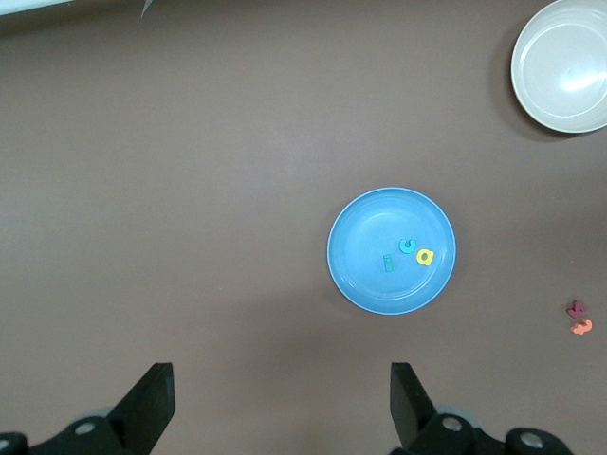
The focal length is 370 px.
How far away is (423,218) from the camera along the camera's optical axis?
575 mm

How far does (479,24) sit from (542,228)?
333 millimetres

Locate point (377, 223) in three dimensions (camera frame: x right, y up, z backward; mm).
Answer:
(111, 13, -579)

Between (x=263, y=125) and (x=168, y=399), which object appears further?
(x=263, y=125)

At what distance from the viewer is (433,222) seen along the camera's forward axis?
0.572m

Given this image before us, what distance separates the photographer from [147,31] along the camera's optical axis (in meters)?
0.567

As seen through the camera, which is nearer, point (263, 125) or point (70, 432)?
point (70, 432)

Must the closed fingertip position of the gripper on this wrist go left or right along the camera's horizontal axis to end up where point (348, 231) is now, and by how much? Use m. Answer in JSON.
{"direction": "right", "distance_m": 0.076}

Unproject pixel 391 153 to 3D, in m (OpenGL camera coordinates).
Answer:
(0.133, 0.123, -0.575)

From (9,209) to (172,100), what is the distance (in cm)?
31.9

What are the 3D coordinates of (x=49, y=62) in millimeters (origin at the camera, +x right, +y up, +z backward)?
(-403, 267, -572)

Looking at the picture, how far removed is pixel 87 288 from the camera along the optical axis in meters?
0.597

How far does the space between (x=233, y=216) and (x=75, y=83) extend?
325 millimetres

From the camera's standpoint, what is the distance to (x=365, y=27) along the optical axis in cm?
56.0

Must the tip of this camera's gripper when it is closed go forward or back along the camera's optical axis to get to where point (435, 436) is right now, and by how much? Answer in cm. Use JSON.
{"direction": "back", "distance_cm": 6.5}

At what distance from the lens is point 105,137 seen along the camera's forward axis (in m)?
0.579

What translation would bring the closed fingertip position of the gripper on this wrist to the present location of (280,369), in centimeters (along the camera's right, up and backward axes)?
(-3.3, -16.3, -43.6)

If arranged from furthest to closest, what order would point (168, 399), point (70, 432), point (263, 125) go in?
point (263, 125) > point (168, 399) > point (70, 432)

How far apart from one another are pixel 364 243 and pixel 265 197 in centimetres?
17.3

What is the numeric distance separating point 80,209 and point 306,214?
0.366m

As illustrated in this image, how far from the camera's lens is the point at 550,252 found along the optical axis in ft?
1.912

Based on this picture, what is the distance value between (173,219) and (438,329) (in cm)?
46.3

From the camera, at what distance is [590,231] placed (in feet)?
1.900

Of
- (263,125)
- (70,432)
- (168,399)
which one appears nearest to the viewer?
(70,432)

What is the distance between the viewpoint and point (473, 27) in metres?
0.558

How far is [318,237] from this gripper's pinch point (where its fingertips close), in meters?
0.426
